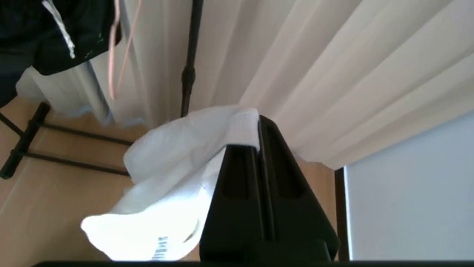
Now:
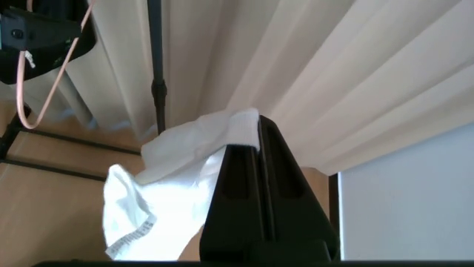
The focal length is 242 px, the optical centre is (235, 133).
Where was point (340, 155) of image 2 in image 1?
[345, 149]
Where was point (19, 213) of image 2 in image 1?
[41, 204]
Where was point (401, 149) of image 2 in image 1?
[405, 141]
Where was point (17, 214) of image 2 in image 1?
[39, 205]
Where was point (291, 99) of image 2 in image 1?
[302, 91]
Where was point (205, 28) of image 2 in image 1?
[225, 25]
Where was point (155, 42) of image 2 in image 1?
[193, 31]
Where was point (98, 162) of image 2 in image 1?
[114, 156]
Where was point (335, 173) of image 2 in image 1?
[341, 168]
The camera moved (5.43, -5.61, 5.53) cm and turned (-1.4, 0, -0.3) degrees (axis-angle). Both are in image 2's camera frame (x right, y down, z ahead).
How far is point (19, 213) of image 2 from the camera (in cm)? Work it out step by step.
In image 1: (41, 204)
Lens distortion: small
Corrected for the turn = (41, 204) rotated by (1.4, 0, 0.3) degrees = (42, 197)
Shift in x = 42 - 19 = 23 px
Pixels from centre = 42 - 235 = -193 px
Depth = (focal length × move right - pixels from centre × move ahead) / shift = (242 × 5.43 - (-193) × 5.53) / 23 = (1314.06 - (-1067.29)) / 23 = 2381.35 / 23 = 103.5 cm
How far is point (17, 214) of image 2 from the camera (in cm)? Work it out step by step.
In image 1: (39, 205)
Lens distortion: small
Corrected for the turn = (39, 205) rotated by (1.4, 0, 0.3) degrees = (40, 198)
Shift in x = 40 - 17 = 23 px
Pixels from centre = 40 - 235 = -195 px
Depth = (focal length × move right - pixels from centre × move ahead) / shift = (242 × 5.43 - (-195) × 5.53) / 23 = (1314.06 - (-1078.35)) / 23 = 2392.41 / 23 = 104.0 cm
